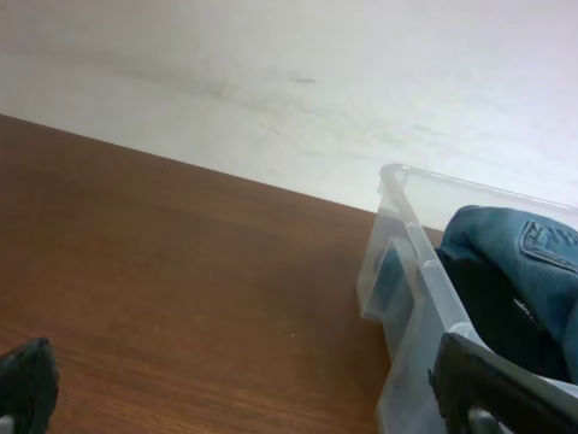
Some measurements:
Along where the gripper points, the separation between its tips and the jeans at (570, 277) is 120 mm.
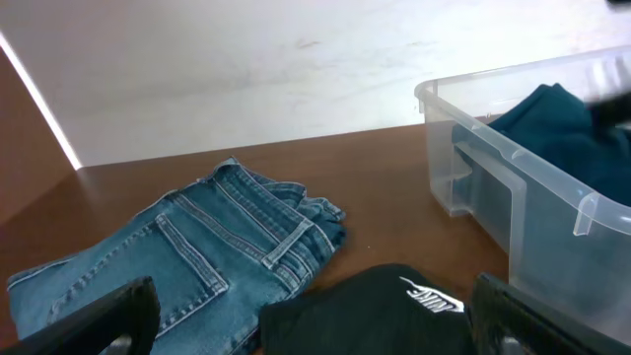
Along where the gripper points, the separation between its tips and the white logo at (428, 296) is 96 mm.
